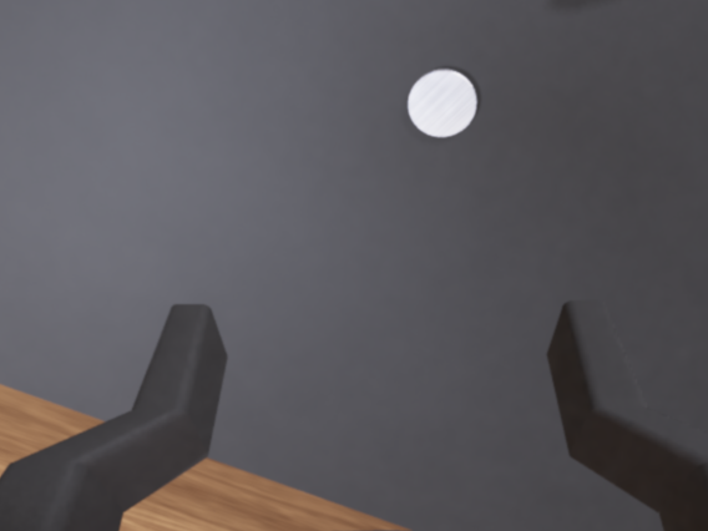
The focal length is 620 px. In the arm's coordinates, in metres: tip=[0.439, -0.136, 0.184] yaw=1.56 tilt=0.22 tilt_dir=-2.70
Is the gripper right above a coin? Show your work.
Coin: pixel (441, 102)
Going straight down, the gripper lands at: (413, 133)
Offset right in the image ≈ 0.009 m
Offset up in the image ≈ 0.011 m
Image right, in the arm's axes = (cos(yaw), sin(yaw)) = (cos(1.56), sin(1.56)) = (0.011, 1.000)
Image up, in the arm's axes = (-sin(yaw), cos(yaw)) = (-1.000, 0.011)
Move = offset right · image right + offset up · image up = 0.009 · (0.011, 1.000) + 0.011 · (-1.000, 0.011) = (-0.011, 0.009) m
New position = tip + move = (0.439, -0.136) + (-0.011, 0.009) = (0.428, -0.127) m
Length of the move = √((-0.011)² + 0.009²) = 0.014 m
Lined up (within 0.02 m)? 0.014 < 0.02, so yes
